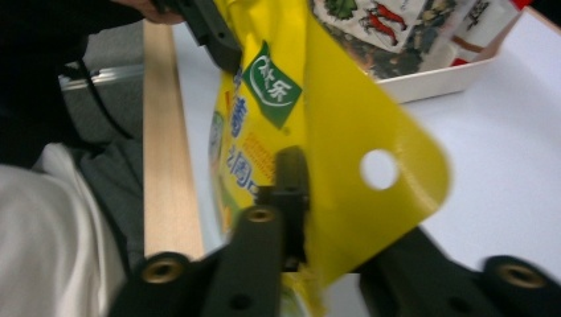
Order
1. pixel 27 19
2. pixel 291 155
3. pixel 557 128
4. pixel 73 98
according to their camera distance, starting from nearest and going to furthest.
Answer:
pixel 291 155, pixel 27 19, pixel 557 128, pixel 73 98

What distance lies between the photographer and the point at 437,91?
30.0 cm

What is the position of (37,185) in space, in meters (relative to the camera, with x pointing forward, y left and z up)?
(0.264, 0.224, -0.026)

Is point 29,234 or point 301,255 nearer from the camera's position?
point 301,255

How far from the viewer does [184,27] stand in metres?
0.40

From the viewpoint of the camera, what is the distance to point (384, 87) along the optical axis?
26.5cm

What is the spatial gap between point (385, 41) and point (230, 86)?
0.19 m

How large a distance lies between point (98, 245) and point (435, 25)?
35.2 cm

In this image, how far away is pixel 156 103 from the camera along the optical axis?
1.100ft

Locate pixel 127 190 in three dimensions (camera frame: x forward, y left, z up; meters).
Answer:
(0.298, 0.158, -0.034)

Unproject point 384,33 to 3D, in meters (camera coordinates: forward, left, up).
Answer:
(0.266, -0.097, 0.116)

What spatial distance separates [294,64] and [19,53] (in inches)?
13.27

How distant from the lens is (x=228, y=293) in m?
0.05

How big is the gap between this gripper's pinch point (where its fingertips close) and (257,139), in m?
0.02

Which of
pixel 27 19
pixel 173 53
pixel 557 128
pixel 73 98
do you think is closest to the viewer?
pixel 27 19

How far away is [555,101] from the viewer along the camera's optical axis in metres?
0.32

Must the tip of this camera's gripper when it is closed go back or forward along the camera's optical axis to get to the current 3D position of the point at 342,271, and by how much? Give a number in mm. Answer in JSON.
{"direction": "back", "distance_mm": 40}

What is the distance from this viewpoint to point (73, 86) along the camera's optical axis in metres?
1.23

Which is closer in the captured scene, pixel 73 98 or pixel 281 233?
pixel 281 233

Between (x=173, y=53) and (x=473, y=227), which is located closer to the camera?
(x=473, y=227)

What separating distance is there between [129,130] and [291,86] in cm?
116.1

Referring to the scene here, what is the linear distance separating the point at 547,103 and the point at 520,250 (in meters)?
0.19

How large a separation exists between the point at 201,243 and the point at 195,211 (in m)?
0.04

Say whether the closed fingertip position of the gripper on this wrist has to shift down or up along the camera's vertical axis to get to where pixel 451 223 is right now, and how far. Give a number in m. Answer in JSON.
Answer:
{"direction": "down", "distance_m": 0.048}

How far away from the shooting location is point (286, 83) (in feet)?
0.32

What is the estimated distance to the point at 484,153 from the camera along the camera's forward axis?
278mm

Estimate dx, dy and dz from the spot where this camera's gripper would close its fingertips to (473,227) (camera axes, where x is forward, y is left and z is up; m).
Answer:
(0.124, -0.151, -0.051)
